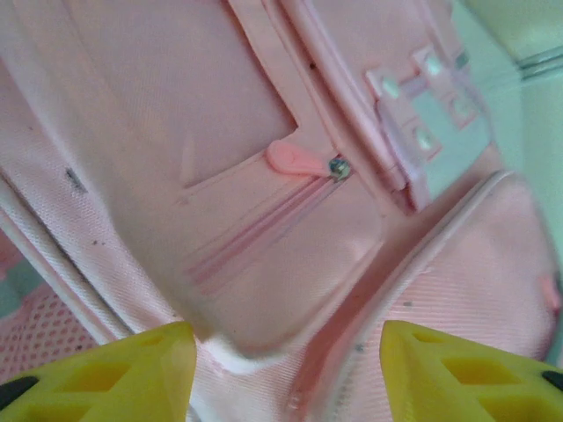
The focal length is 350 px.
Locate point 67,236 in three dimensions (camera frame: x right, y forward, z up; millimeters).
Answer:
(-62, 99, -7)

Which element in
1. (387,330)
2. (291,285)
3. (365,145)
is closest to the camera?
(387,330)

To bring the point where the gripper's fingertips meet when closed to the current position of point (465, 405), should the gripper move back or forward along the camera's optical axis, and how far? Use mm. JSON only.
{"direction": "back", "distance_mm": 39}

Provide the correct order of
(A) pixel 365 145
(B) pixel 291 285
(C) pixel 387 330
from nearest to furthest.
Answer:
(C) pixel 387 330 < (B) pixel 291 285 < (A) pixel 365 145

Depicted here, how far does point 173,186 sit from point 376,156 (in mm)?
102

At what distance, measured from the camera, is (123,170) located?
108 millimetres

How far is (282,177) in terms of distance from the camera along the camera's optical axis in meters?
0.14

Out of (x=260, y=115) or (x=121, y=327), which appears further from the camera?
(x=260, y=115)

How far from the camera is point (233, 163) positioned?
133 millimetres

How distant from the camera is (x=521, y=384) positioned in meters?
0.06

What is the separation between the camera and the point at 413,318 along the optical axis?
0.15 meters

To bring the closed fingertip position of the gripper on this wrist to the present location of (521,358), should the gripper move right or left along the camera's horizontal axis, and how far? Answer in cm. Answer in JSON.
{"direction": "right", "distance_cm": 4.7}

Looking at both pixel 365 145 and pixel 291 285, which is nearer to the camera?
pixel 291 285

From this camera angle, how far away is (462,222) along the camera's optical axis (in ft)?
0.59

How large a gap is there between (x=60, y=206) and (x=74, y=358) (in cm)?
4.8

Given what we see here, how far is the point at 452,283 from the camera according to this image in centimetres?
16.3

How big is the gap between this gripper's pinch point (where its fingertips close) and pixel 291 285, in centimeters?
3.3

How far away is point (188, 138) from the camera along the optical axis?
12.5 centimetres

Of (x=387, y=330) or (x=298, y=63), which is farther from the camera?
(x=298, y=63)

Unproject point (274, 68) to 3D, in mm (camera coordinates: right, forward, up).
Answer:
(-4, 154, 64)

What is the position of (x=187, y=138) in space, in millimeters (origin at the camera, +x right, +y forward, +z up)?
(-34, 125, 26)

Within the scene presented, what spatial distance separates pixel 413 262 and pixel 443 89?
0.13 metres

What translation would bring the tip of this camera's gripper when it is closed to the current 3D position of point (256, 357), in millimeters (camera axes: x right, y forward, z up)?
(-9, 13, -11)

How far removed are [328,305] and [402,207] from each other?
8.2cm

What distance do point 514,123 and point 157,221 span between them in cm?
65.1

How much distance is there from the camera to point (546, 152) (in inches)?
23.93

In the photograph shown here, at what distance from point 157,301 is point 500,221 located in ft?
0.63
